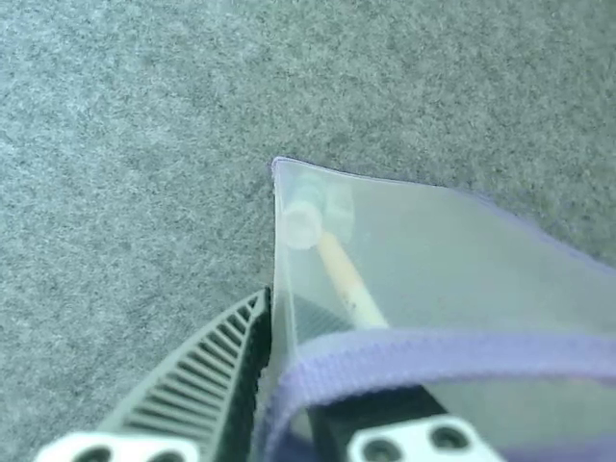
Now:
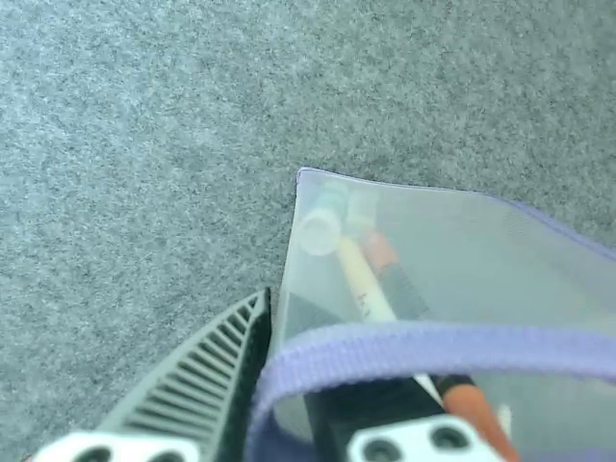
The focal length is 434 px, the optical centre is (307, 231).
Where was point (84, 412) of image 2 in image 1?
[68, 425]
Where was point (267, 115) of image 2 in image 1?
[219, 106]
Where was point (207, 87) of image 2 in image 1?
[154, 84]
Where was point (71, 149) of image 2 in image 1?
[22, 163]
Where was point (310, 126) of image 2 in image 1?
[264, 112]
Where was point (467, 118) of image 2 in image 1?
[424, 86]
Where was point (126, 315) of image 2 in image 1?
[99, 323]
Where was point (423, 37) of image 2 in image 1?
[369, 8]
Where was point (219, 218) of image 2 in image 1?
[182, 215]
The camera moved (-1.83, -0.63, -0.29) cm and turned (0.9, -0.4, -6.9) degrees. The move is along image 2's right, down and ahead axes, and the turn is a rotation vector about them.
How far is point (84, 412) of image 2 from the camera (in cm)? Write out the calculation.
Match in image 1: (68, 425)
Lens distortion: small
Corrected for the turn = (68, 425) rotated by (-0.9, 0.4, 6.9) degrees = (48, 402)
Disparity in x = 48 - 84 = -36 px
Pixels from centre = 48 - 307 = -259 px
Depth = (focal length * move right - pixels from centre * move ahead) / disparity = (434 * (-1.83) - (-259) * (-0.29)) / (-36) = (-794.22 - 75.11) / (-36) = -869.33 / (-36) = 24.1 cm
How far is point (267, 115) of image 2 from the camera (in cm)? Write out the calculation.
Match in image 1: (219, 106)
Lens distortion: small
Corrected for the turn = (219, 106) rotated by (-0.9, 0.4, 6.9) degrees = (238, 104)
Disparity in x = 238 - 267 = -29 px
Pixels from centre = 238 - 307 = -69 px
Depth = (focal length * move right - pixels from centre * move ahead) / disparity = (434 * (-1.83) - (-69) * (-0.29)) / (-29) = (-794.22 - 20.01) / (-29) = -814.23 / (-29) = 28.1 cm
